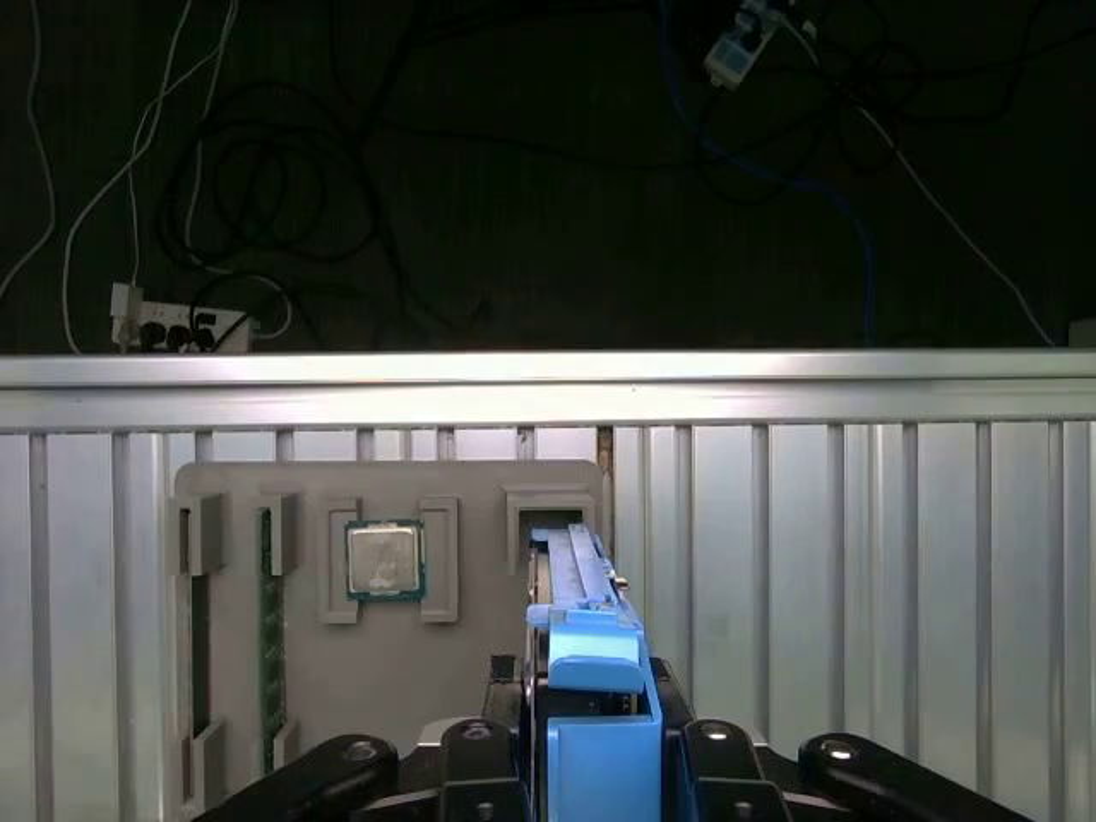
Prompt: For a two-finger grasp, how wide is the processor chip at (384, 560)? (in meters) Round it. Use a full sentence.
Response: The processor chip at (384, 560) is roughly 0.04 meters across.

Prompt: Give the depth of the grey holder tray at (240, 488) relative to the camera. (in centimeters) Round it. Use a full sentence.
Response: Measured from the camera, the grey holder tray at (240, 488) is 32 centimeters away.

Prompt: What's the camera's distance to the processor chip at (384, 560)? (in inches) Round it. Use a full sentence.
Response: The processor chip at (384, 560) appears at a camera distance of 12 inches.

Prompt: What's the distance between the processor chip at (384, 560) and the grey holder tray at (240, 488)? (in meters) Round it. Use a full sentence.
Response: distance from the processor chip at (384, 560) to the grey holder tray at (240, 488) is roughly 0.08 meters

